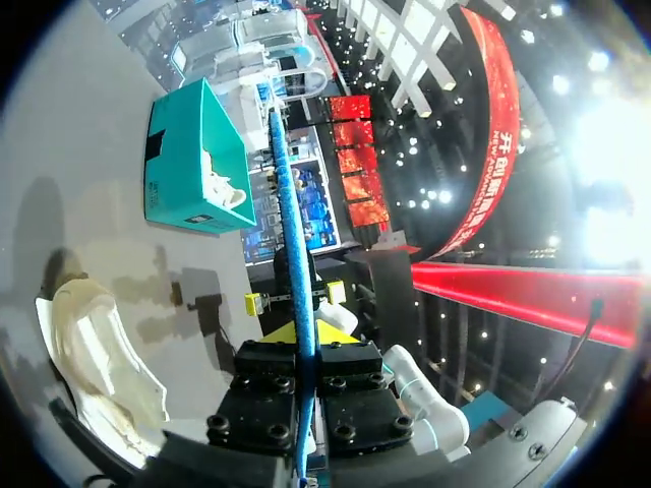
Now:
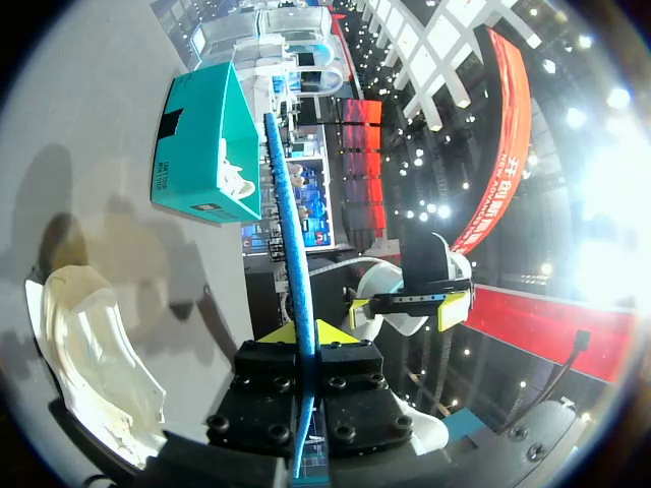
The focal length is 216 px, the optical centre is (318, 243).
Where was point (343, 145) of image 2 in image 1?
[337, 144]
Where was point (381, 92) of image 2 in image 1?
[367, 85]
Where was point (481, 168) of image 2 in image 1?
[476, 148]
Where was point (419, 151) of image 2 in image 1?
[413, 140]
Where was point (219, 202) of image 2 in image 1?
[209, 213]
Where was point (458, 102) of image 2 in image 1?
[443, 85]
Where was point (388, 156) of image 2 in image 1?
[382, 148]
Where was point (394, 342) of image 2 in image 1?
[411, 332]
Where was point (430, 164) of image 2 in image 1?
[425, 151]
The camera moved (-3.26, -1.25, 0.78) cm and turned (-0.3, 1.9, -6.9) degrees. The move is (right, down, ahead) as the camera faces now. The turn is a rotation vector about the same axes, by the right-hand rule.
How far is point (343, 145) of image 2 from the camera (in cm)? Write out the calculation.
In image 1: (337, 144)
Lens distortion: too large to triangulate
Depth: about 630.7 cm
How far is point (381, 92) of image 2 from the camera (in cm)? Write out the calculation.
In image 1: (367, 85)
Lens distortion: too large to triangulate
Depth: about 590.3 cm
